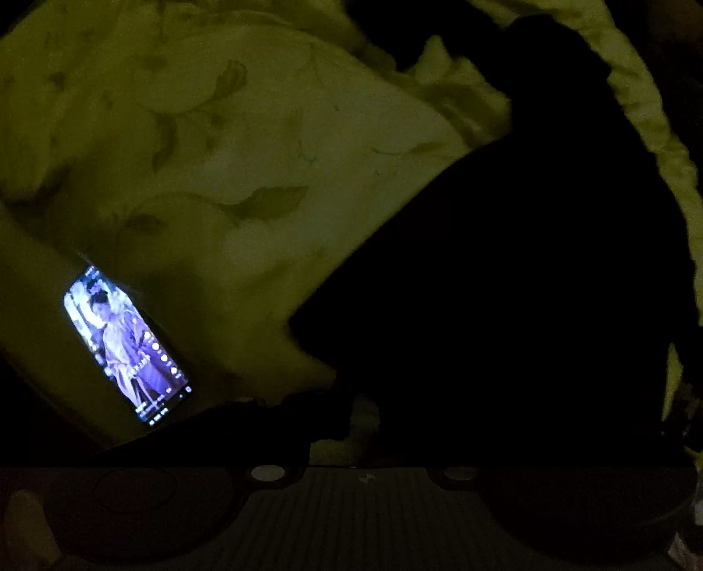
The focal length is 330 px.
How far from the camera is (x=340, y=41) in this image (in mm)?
230

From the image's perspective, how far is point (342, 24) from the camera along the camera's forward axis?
0.225 metres

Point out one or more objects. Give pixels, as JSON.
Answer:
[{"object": "yellow-green floral bedsheet", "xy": [220, 153]}, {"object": "lit phone", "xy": [128, 348]}, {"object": "large black garment", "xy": [527, 285]}]

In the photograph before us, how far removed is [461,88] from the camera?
0.810 ft

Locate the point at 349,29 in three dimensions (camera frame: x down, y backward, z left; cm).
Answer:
(-24.7, -23.0, 0.7)

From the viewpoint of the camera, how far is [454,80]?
0.247 m

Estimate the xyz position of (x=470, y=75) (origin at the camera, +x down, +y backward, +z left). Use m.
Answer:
(-0.209, -0.246, -0.107)

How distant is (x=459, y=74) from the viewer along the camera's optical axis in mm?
246

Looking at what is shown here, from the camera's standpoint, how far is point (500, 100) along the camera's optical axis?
0.807 ft

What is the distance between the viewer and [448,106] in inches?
9.75

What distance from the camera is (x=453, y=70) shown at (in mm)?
248
